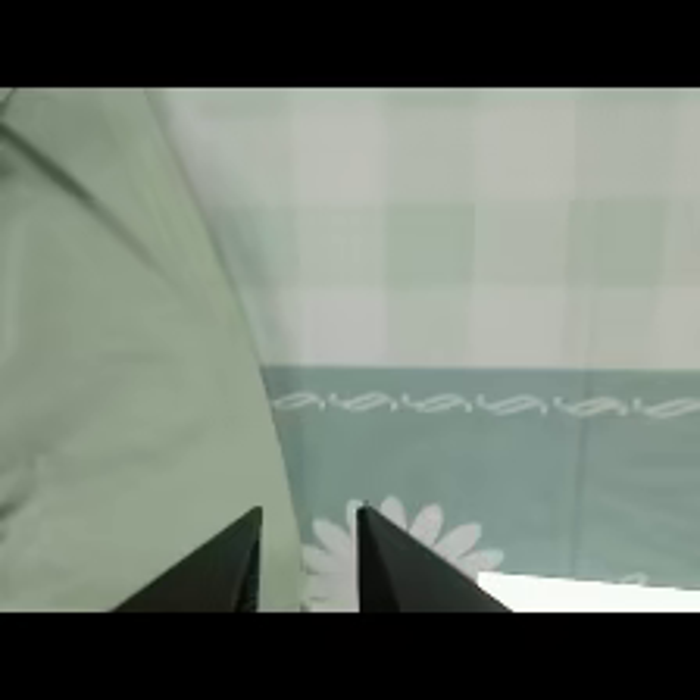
measured depth of point (x=504, y=492) - 35.8 centimeters
point (x=354, y=551) camera range - 38.1 centimeters
point (x=639, y=579)/point (x=589, y=248) farther from lens - point (x=639, y=579)
point (x=254, y=323) ↔ point (x=223, y=351) distance - 2.2 centimeters
point (x=310, y=529) depth - 38.0 centimeters
point (x=254, y=323) depth value - 34.8 centimeters
point (x=223, y=351) depth value - 35.4 centimeters
